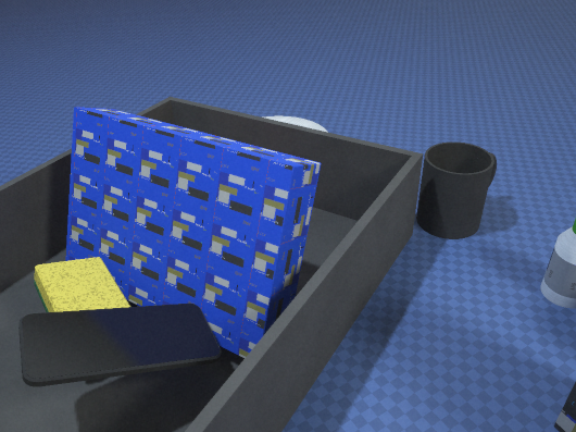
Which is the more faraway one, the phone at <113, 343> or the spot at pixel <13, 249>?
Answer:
Ranking the phone at <113, 343> and the spot at pixel <13, 249> by depth, the farther comes out as the spot at pixel <13, 249>.
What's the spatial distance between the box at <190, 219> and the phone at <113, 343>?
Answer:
A straight line from the box at <190, 219> to the phone at <113, 343> would be 5.3 in long.
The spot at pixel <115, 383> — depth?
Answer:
The camera sees the spot at pixel <115, 383> at a depth of 19.2 in.
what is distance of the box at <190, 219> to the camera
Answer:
Along the camera's viewing axis, the box at <190, 219> is 19.2 in out.
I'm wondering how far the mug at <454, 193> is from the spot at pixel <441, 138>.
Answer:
Measured point to point, the spot at pixel <441, 138> and the mug at <454, 193> are 11.5 in apart.
